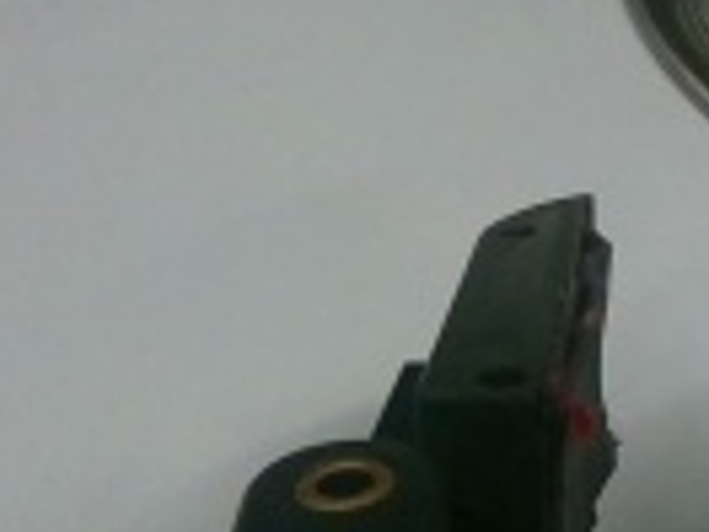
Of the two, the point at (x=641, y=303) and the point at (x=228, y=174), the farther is the point at (x=228, y=174).
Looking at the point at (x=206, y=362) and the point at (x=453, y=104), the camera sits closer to the point at (x=206, y=362).
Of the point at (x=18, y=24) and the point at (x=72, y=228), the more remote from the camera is the point at (x=18, y=24).
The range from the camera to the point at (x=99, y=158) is 6.7 inches.
